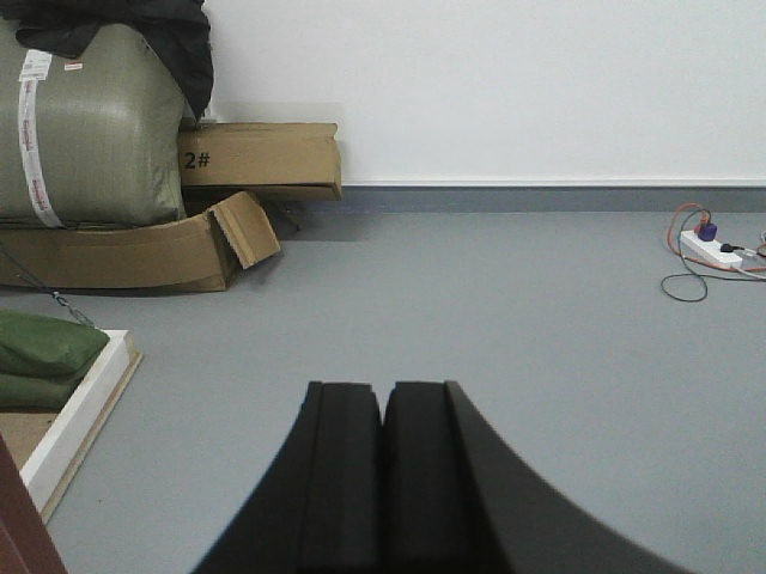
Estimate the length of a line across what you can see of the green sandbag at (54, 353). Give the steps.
Physical size ~ 20.9 cm
Edges: (54, 318), (54, 409)
Size in pixels = 409 - 318 = 91 px
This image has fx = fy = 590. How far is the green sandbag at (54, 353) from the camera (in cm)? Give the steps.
Distance = focal length * physical size / size in pixels = 590 * 20.9 / 91 = 135.5 cm
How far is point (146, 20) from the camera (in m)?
1.688
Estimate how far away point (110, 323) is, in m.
1.682
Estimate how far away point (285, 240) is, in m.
2.074
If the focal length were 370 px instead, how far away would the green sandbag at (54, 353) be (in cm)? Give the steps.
Distance = focal length * physical size / size in pixels = 370 * 20.9 / 91 = 85.0 cm
